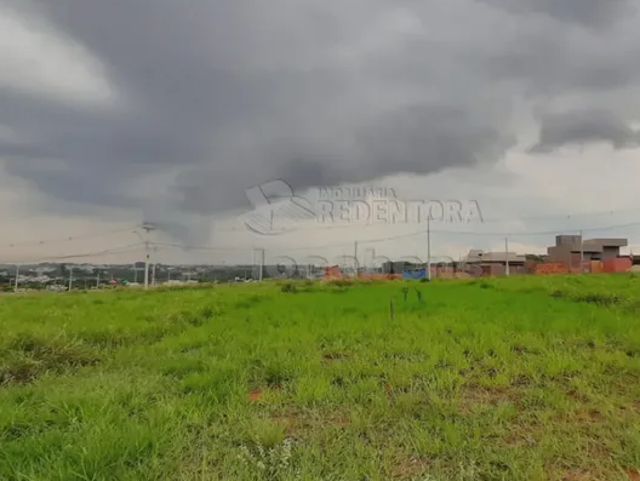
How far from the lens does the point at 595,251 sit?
1672 inches

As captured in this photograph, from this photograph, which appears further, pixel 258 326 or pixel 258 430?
pixel 258 326

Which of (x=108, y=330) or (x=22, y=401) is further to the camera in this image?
(x=108, y=330)

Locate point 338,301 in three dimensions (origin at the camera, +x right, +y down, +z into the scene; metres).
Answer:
(0.54, 1.54, 11.34)

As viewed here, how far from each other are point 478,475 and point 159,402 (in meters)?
2.36

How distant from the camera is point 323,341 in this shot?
587cm

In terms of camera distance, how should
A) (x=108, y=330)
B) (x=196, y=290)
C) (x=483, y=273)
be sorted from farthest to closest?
(x=483, y=273) > (x=196, y=290) > (x=108, y=330)

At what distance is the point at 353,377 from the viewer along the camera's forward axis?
421cm

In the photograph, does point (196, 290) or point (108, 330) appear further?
point (196, 290)

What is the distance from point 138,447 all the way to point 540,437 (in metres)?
2.39

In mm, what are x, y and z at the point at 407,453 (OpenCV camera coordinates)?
(532, 1258, 2633)

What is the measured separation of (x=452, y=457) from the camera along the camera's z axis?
2.55m

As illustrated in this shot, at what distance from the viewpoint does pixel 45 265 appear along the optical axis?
133 ft

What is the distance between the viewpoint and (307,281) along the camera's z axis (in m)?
22.5

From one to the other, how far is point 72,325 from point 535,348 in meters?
6.99

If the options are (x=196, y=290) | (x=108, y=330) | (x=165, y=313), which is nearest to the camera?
(x=108, y=330)

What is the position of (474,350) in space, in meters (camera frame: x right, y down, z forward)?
(1.76, 1.26, 4.94)

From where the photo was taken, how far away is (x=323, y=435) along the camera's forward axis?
2960 millimetres

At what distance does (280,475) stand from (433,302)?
329 inches

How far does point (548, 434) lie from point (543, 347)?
95.6 inches

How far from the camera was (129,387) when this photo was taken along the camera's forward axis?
4034mm

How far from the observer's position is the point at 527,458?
7.99 ft

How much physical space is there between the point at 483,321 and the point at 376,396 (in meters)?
3.61
